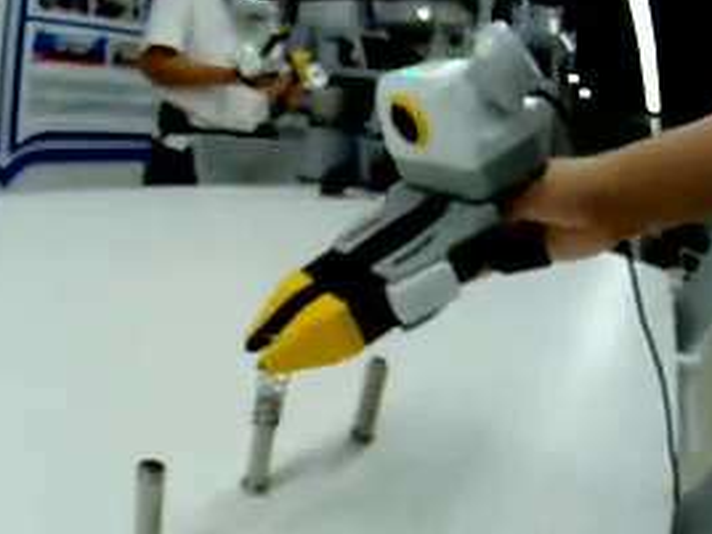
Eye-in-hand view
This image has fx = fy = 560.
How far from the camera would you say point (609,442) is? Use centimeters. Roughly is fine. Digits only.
42
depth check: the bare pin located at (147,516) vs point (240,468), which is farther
point (240,468)
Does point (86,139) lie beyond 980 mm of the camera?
Yes
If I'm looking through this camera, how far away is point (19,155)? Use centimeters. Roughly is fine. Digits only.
202
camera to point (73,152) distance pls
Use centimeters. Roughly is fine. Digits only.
225
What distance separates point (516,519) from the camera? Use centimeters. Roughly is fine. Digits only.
31
